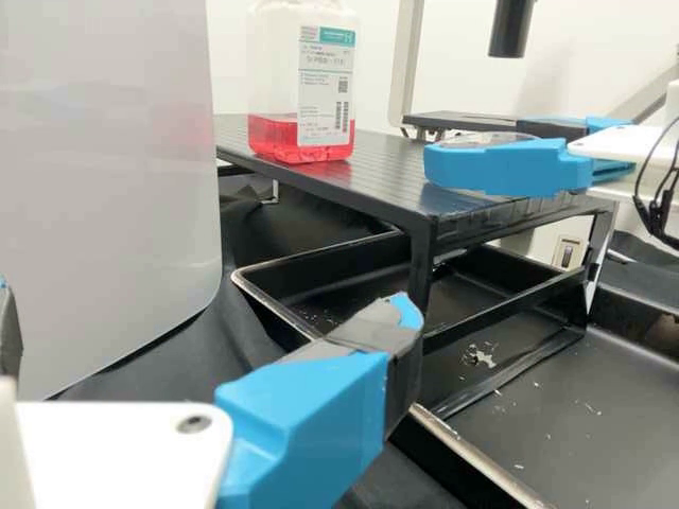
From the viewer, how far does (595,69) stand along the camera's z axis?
69.5 centimetres

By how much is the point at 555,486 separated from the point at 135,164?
332mm

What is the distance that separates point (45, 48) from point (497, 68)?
28.37 inches

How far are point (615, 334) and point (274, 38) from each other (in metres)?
0.378

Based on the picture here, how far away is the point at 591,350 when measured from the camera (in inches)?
16.15

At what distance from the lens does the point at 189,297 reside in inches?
15.87

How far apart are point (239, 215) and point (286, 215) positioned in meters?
0.078

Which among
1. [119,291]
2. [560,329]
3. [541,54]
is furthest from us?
[541,54]

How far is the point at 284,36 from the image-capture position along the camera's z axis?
34.4cm

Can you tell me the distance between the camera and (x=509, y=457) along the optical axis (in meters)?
0.296

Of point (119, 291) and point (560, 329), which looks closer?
point (119, 291)

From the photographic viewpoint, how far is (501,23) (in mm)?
577

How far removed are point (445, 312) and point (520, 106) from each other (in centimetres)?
48.2

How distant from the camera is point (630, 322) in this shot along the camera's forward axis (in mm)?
414

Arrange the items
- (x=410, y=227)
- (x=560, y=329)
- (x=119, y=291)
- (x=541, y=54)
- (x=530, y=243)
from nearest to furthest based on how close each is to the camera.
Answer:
(x=410, y=227) < (x=119, y=291) < (x=560, y=329) < (x=530, y=243) < (x=541, y=54)

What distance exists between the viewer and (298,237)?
2.132ft

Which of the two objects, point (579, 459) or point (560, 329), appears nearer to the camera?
point (579, 459)

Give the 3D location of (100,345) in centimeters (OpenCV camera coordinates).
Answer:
(-16.7, 6.3, 33.8)

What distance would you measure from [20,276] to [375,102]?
85.2 cm

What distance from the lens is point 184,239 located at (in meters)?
0.382

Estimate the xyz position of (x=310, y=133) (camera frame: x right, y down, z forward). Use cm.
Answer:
(-2.1, -9.5, 36.6)

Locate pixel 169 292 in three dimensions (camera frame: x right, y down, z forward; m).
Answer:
(-0.135, 0.029, 0.382)
